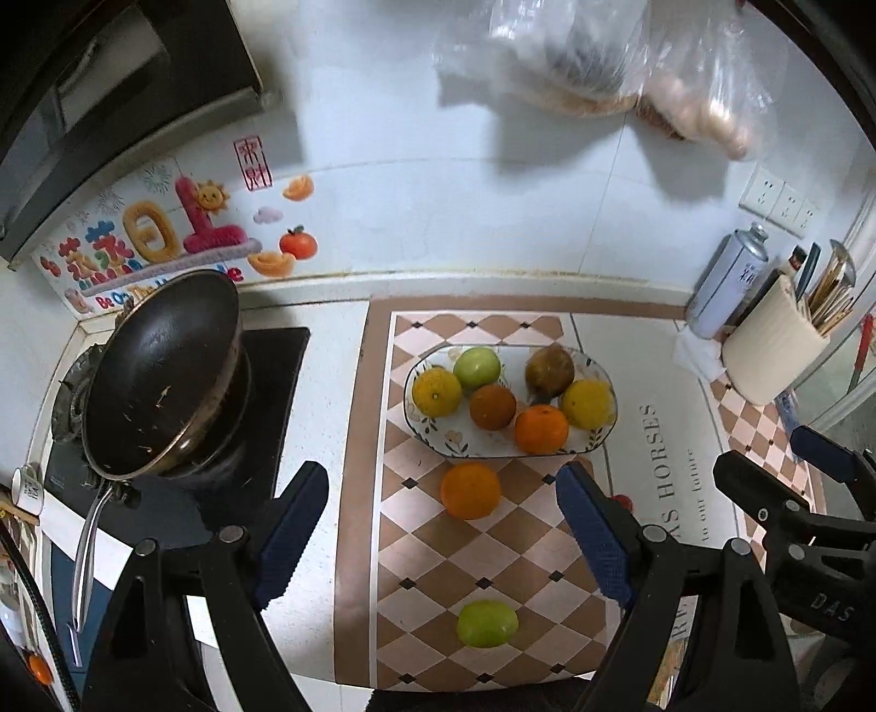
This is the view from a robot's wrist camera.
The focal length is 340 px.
<question>What width must the gripper clear to close on the yellow fruit at (436, 391), in centimetres?</question>
<answer>Approx. 5.6 centimeters</answer>
<question>What distance is the pan at (159, 384) from the camera at, in centimetres?</question>
<answer>Approx. 37.5 centimeters</answer>
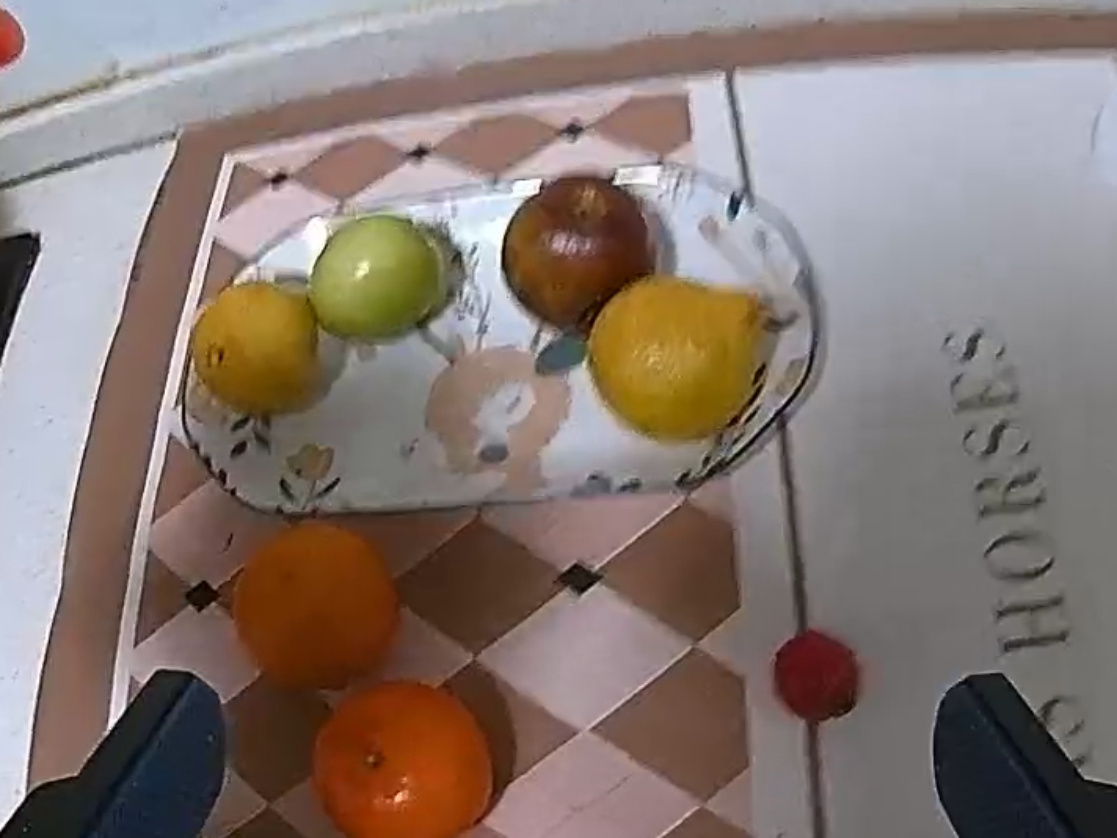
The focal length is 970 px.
<question>What width must the gripper clear to close on the small yellow fruit at (673, 346), in centimetres?</question>
<answer>Approx. 6.1 centimeters</answer>
<question>What distance is the orange at (316, 608) from the camera at, in centimetres?</question>
<answer>Approx. 32.9 centimeters</answer>
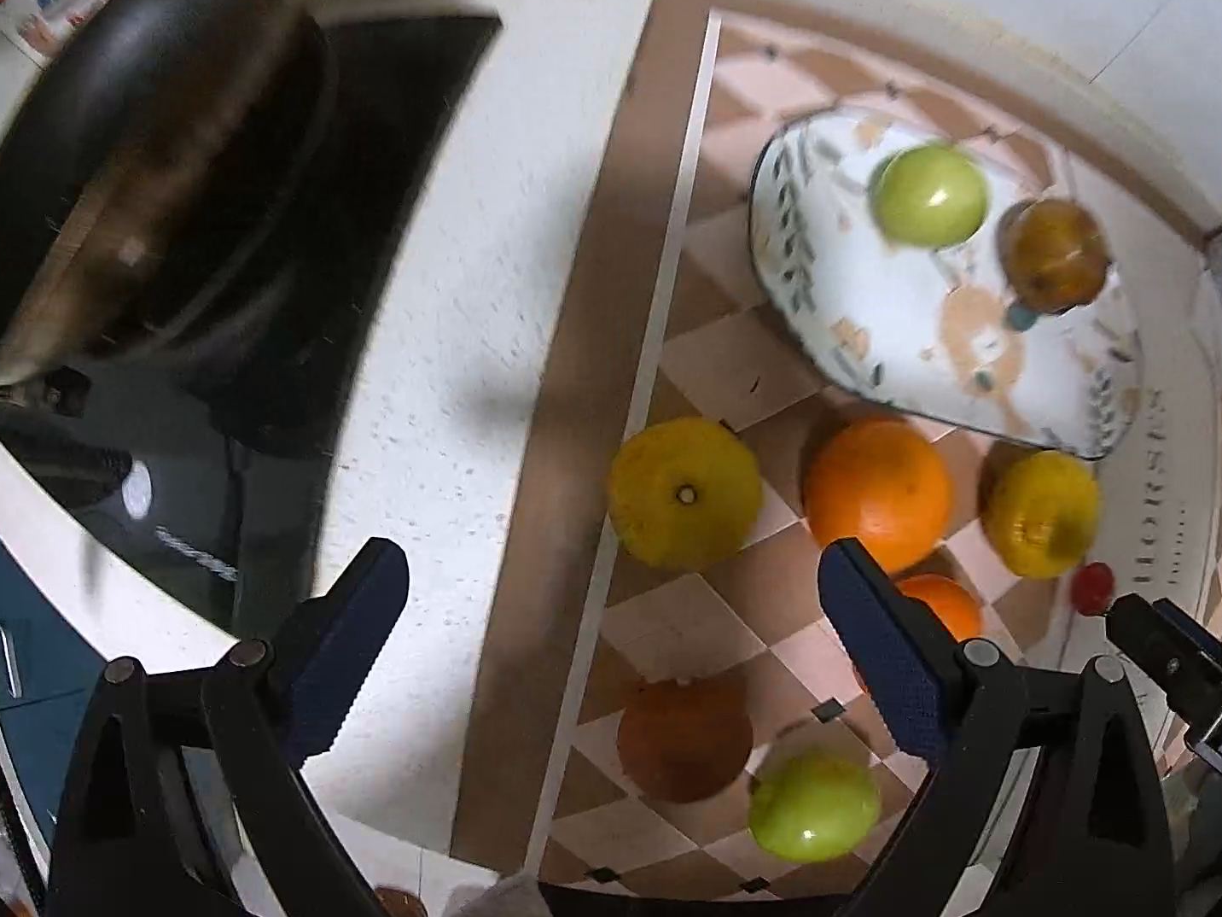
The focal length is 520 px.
<question>What width must the gripper clear to close on the yellow lemon at (684, 487), in centimetres?</question>
<answer>Approx. 5.4 centimeters</answer>
<question>What distance is the brown fruit at (684, 738) from the camera at, in centimetres?</question>
<answer>Approx. 15.7 centimeters</answer>
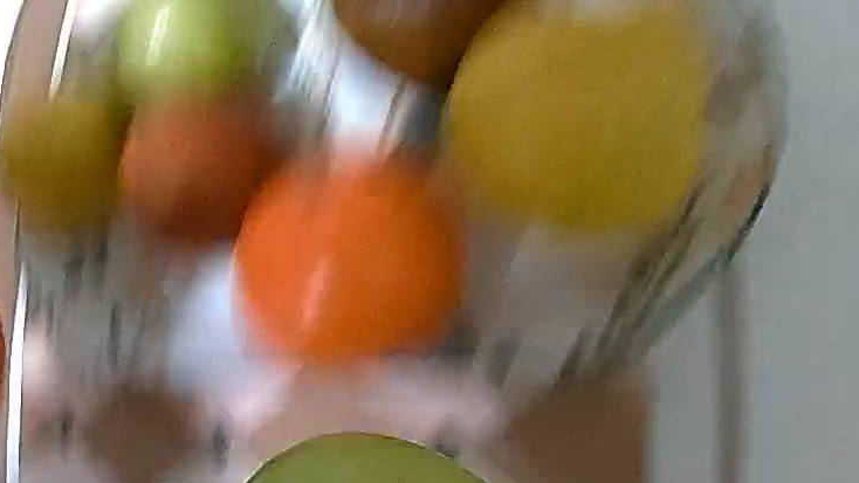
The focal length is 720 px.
<question>What width must the gripper clear to close on the orange at (350, 254), in centimetres?</question>
<answer>Approx. 5.5 centimeters</answer>
<question>What distance is the lemon at (577, 105) from the camera at, in centimetres?</question>
<answer>Approx. 13.6 centimeters</answer>
